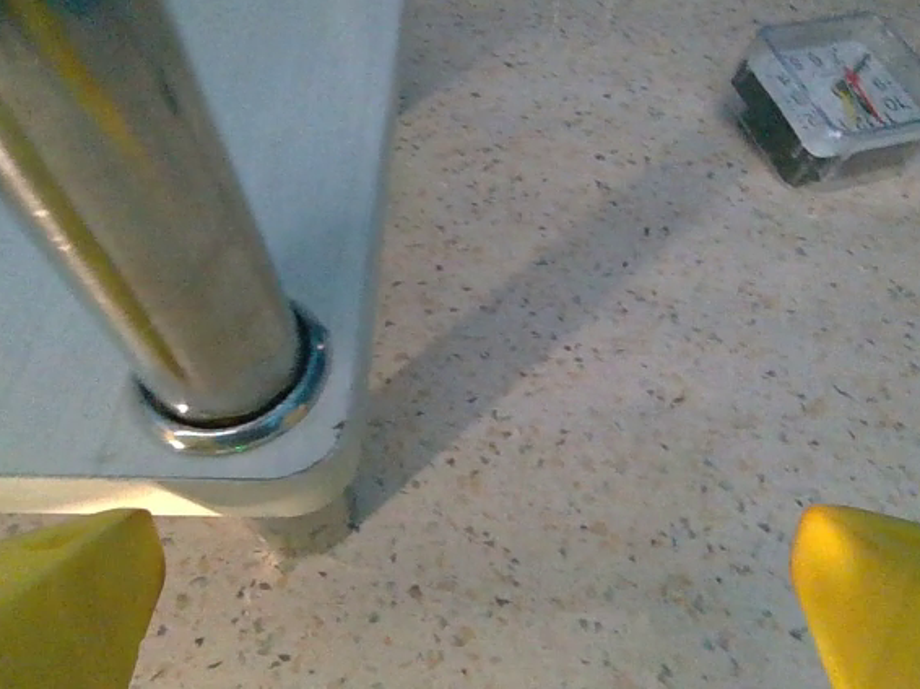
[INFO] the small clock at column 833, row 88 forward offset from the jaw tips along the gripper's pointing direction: 17.7 centimetres
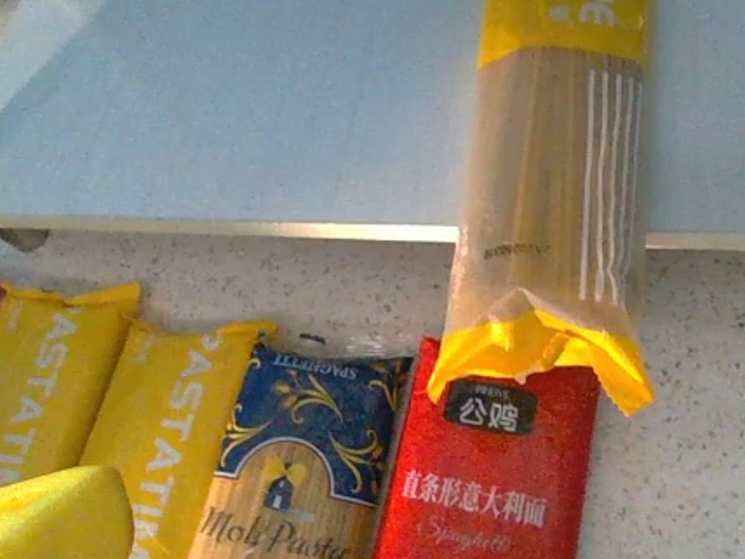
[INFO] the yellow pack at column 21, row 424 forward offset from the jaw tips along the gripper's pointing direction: 20.0 centimetres
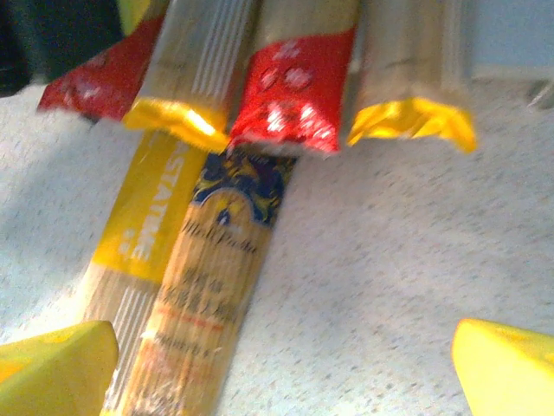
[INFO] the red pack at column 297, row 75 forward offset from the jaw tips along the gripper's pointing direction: 18.0 centimetres
